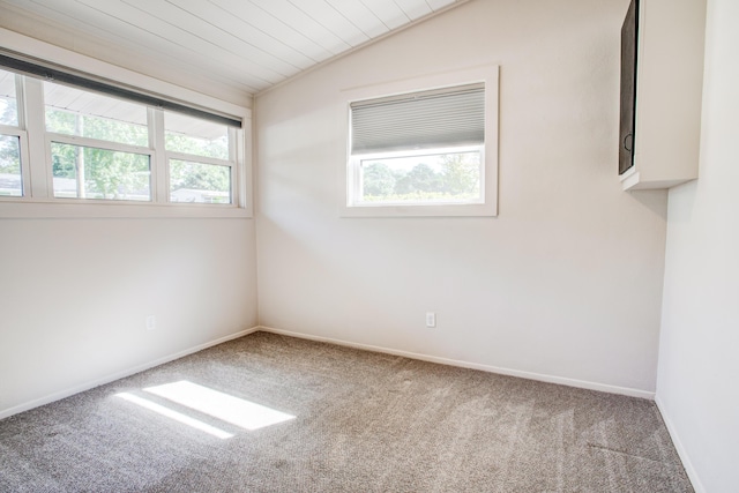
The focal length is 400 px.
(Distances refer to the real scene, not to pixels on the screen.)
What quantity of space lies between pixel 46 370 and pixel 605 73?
4.16 meters

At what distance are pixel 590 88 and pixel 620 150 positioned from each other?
1.65 feet

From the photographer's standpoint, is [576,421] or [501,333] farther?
[501,333]

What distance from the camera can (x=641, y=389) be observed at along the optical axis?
8.64ft

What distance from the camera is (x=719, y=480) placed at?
1.53m

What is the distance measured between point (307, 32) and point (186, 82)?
3.78 feet

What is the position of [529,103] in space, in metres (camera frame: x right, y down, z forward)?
(1.15, -1.03, 2.87)

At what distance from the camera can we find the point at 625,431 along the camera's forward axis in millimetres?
2232

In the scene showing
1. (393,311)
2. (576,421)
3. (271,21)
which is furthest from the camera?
(393,311)

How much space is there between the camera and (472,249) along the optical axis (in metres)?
3.12

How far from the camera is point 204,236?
12.0ft

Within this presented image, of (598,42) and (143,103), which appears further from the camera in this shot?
(143,103)

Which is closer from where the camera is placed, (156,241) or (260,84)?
(156,241)

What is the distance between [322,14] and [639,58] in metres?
2.06

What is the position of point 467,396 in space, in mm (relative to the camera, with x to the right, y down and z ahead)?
(657, 1010, 2686)

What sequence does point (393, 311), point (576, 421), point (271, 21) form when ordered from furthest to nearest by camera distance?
point (393, 311) > point (271, 21) > point (576, 421)

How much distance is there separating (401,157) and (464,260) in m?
1.06

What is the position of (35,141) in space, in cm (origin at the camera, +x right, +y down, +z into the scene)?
(-214, -67, 256)

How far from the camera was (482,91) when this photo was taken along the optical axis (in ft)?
10.1

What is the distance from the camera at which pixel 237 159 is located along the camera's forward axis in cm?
404

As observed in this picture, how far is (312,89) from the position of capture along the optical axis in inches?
148

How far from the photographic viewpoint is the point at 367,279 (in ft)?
11.8

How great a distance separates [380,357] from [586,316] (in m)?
1.63
